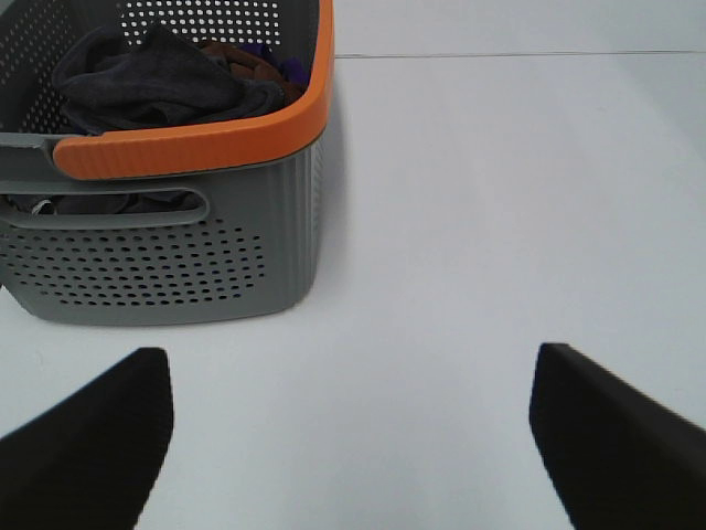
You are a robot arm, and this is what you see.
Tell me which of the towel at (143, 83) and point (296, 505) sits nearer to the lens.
Point (296, 505) is in front.
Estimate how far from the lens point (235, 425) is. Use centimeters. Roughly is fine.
37 centimeters, roughly.
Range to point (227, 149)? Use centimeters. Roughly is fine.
Roughly 29 centimeters.
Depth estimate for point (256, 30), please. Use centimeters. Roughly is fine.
Close to 61 centimeters.
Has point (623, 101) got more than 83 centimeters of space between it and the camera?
no
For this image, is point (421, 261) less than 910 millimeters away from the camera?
yes
